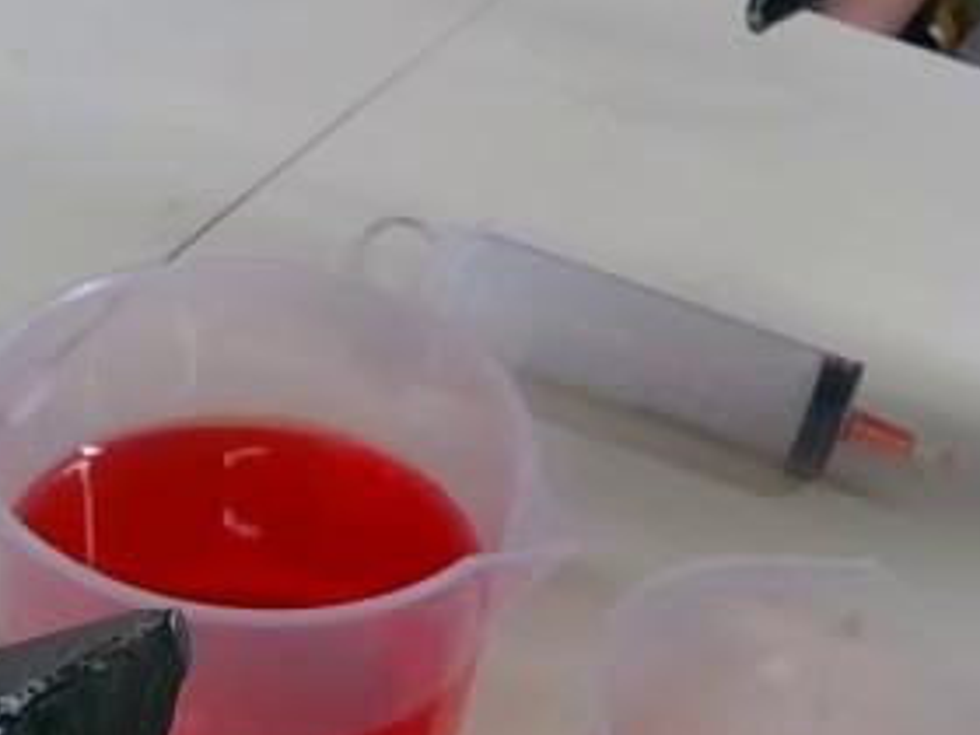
(1) open gripper how much for the syringe at <645, 355>? Use a full sentence.
Solution: For the syringe at <645, 355>, the width is 3.6 cm.
(2) How far from the camera would you say the syringe at <645, 355> is? Use a full sentence.
Solution: The camera sees the syringe at <645, 355> at a depth of 40.5 cm.
